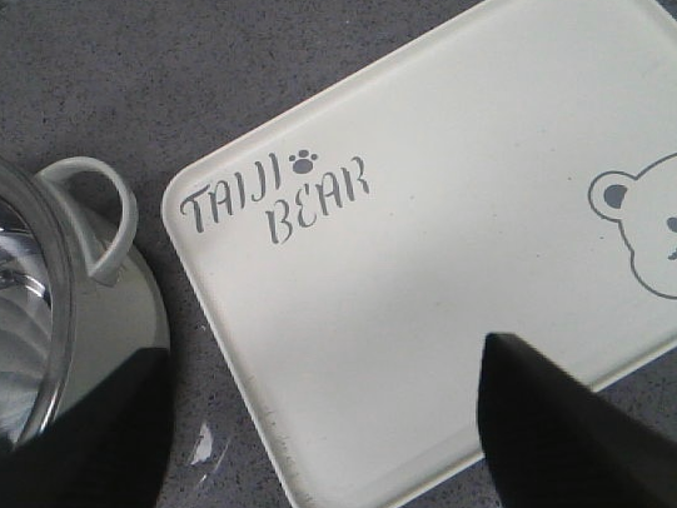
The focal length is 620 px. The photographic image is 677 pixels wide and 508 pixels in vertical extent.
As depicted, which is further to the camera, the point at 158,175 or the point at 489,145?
the point at 158,175

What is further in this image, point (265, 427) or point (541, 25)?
point (541, 25)

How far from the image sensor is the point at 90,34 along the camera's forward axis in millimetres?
527

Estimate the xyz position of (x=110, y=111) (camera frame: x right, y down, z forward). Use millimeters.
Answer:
(-185, -115, 495)

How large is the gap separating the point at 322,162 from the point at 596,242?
0.625 feet

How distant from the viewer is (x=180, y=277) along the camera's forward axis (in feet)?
1.439

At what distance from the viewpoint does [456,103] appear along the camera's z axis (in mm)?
443

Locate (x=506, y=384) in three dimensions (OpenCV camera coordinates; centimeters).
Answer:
(2.8, 2.2, 10.6)

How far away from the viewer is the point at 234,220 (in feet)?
1.450

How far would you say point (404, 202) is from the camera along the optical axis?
1.401ft

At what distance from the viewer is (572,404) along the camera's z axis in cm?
9.2

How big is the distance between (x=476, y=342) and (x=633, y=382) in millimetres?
91

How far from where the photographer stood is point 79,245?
1.032ft

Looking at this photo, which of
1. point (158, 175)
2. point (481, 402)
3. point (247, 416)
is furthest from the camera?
point (158, 175)

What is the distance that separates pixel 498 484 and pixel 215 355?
0.325 m

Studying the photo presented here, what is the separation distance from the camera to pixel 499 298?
1.301ft

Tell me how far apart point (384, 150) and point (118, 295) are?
0.209 meters

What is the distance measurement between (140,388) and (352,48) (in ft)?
1.391

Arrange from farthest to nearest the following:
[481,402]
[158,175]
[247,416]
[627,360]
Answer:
[158,175]
[247,416]
[627,360]
[481,402]

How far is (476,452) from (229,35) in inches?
14.38

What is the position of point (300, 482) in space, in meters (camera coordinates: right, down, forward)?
(-0.023, 0.137, 0.379)

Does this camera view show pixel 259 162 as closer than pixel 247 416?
No

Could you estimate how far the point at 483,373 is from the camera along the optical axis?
0.118 m
